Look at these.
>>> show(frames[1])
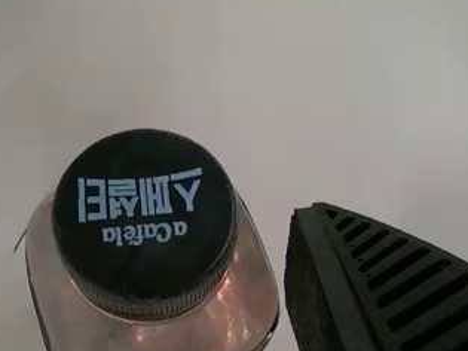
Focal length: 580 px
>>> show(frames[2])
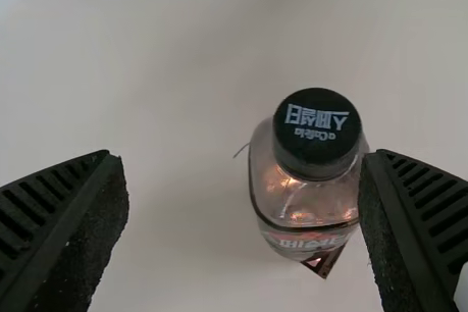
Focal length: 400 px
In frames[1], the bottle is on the left.
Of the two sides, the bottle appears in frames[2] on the right.
